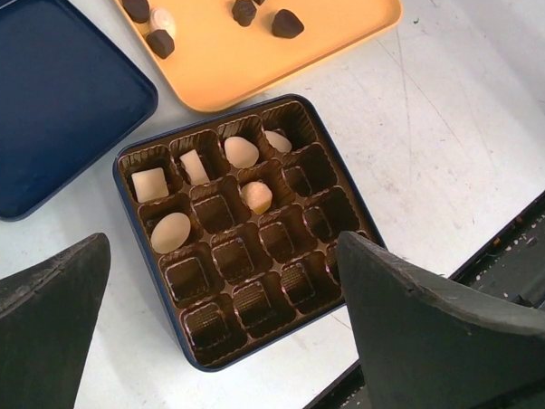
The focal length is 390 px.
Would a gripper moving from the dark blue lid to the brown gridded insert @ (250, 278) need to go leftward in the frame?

no

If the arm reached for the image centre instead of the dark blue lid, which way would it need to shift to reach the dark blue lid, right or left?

left

